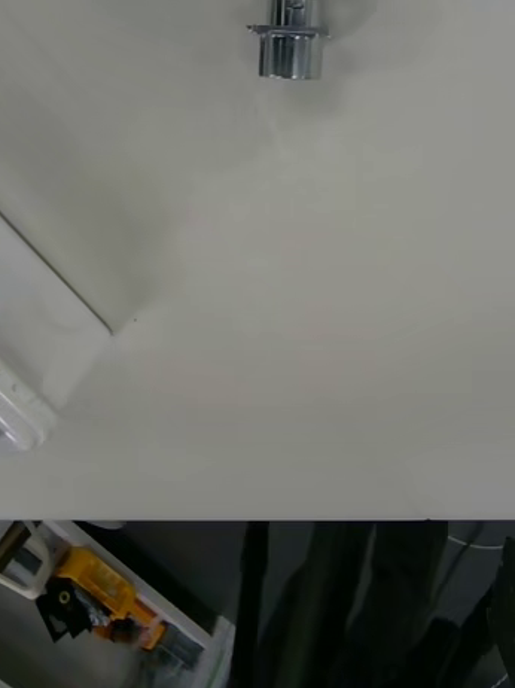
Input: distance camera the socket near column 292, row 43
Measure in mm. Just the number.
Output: 218
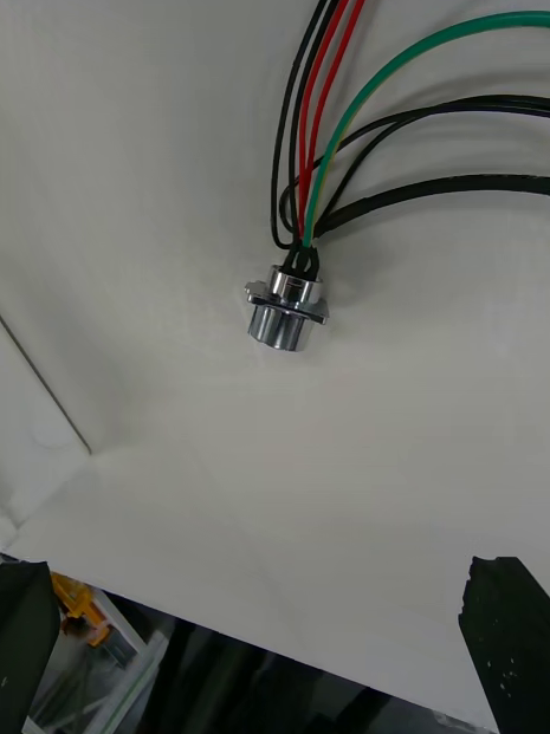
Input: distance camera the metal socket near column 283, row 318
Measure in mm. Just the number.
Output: 192
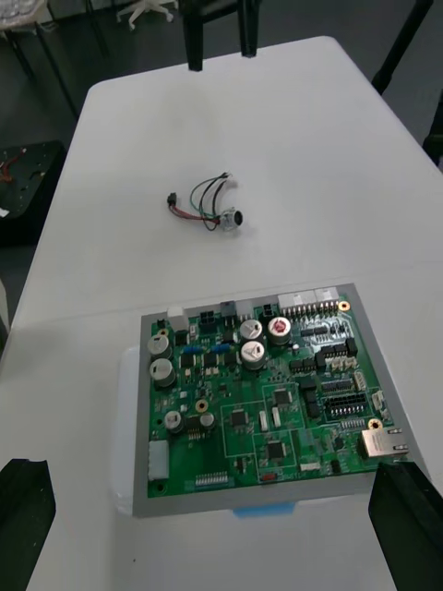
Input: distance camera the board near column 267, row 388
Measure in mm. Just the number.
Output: 272
